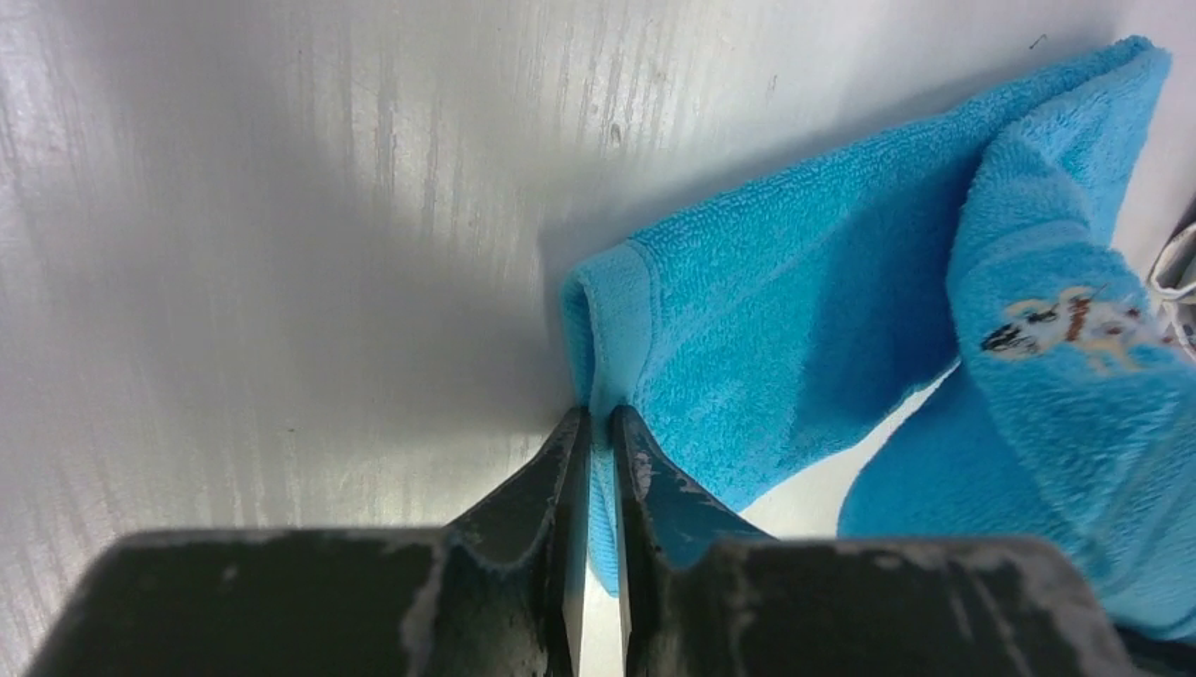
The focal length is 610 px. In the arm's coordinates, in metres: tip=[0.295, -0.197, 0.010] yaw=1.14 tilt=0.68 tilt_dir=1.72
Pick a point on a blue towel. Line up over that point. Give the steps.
Blue towel: at (758, 320)
Where the gripper would land: (592, 410)
Offset right in the picture ≈ 0.047 m
Offset up in the picture ≈ 0.015 m
Picture right, in the arm's axes = (cos(yaw), sin(yaw)) = (cos(1.14), sin(1.14)) = (0.418, 0.909)
Picture up, in the arm's axes = (-sin(yaw), cos(yaw)) = (-0.909, 0.418)
Move = offset right · picture right + offset up · picture up = 0.047 · (0.418, 0.909) + 0.015 · (-0.909, 0.418) = (0.006, 0.049) m
Target = tip + move = (0.295, -0.197) + (0.006, 0.049) = (0.301, -0.148) m
Distance to move = √(0.006² + 0.049²) = 0.049 m
Lined up already (within 0.02 m)? 0.049 ≥ 0.02, so no
